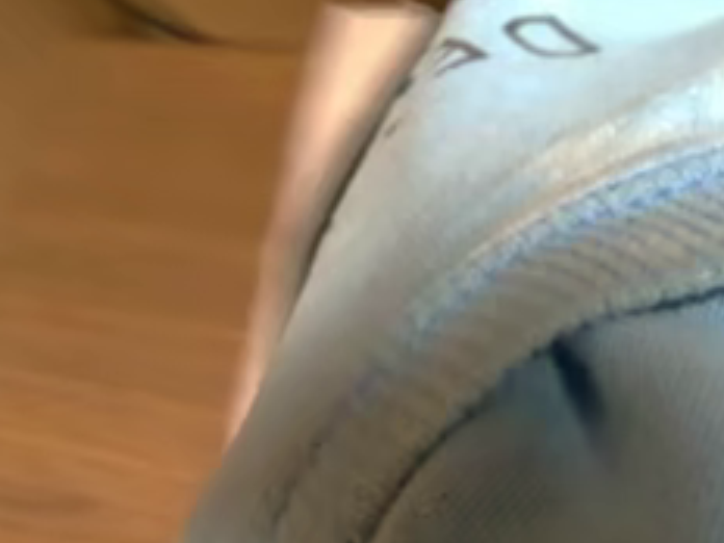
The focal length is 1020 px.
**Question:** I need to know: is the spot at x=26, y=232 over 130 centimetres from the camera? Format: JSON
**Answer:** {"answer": false}

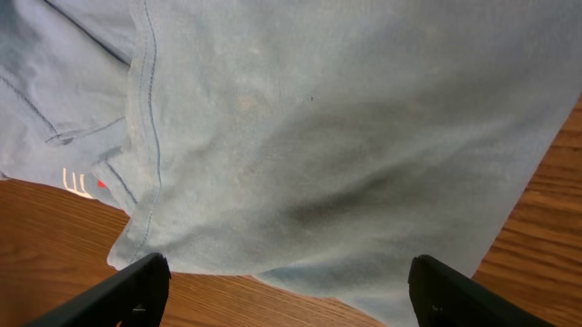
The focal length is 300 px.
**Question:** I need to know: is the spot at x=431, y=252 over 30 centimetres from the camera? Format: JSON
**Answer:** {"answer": false}

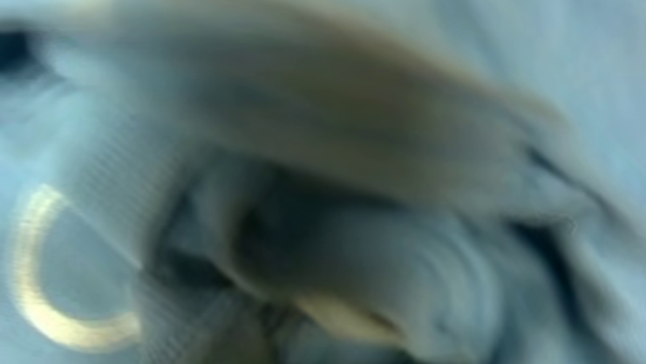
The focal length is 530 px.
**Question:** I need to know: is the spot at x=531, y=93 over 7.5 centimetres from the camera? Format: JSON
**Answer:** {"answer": true}

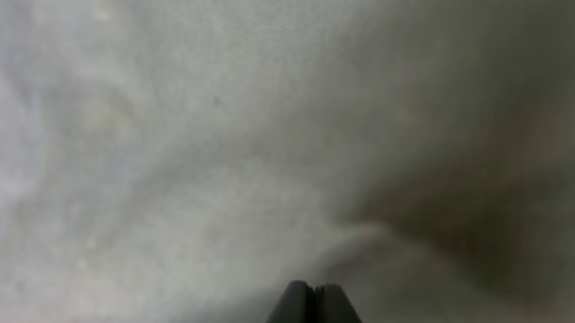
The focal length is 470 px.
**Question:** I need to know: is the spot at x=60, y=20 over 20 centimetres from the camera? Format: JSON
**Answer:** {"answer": false}

